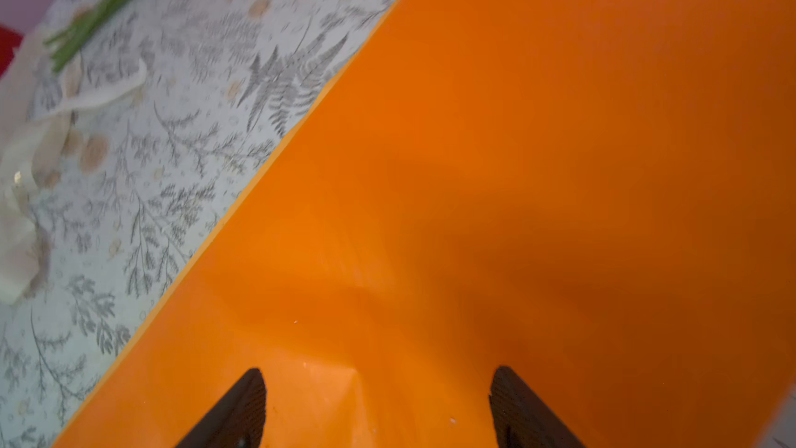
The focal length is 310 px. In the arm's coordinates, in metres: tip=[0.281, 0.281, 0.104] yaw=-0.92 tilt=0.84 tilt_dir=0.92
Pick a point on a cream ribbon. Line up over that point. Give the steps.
Cream ribbon: pixel (22, 152)
Where the gripper would land: (420, 359)
Offset right in the image ≈ -0.377 m
Offset up in the image ≈ 0.168 m
Image right, in the arm's axes = (cos(yaw), sin(yaw)) = (cos(-0.92), sin(-0.92)) = (0.606, -0.796)
Image up, in the arm's axes = (-sin(yaw), cos(yaw)) = (0.796, 0.606)
Move = offset right × image right + offset up × image up = -0.377 × (0.606, -0.796) + 0.168 × (0.796, 0.606) = (-0.095, 0.402) m
Target = tip + move = (0.281, 0.281) + (-0.095, 0.402) = (0.186, 0.683) m
Length of the move = √((-0.095)² + 0.402²) = 0.413 m
Already lined up (within 0.02 m)? 0.413 ≥ 0.02, so no
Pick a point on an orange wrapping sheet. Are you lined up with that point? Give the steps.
Orange wrapping sheet: pixel (543, 195)
Where the gripper would land: (420, 359)
Offset right in the image ≈ 0.073 m
Offset up in the image ≈ 0.080 m
Image right, in the arm's axes = (cos(yaw), sin(yaw)) = (cos(-0.92), sin(-0.92)) = (0.606, -0.796)
Image up, in the arm's axes = (-sin(yaw), cos(yaw)) = (0.796, 0.606)
Move = offset right × image right + offset up × image up = 0.073 × (0.606, -0.796) + 0.080 × (0.796, 0.606) = (0.108, -0.010) m
Target = tip + move = (0.281, 0.281) + (0.108, -0.010) = (0.389, 0.271) m
Length of the move = √(0.108² + (-0.010)²) = 0.108 m
Lined up (within 0.02 m)? 0.108 ≥ 0.02, so no
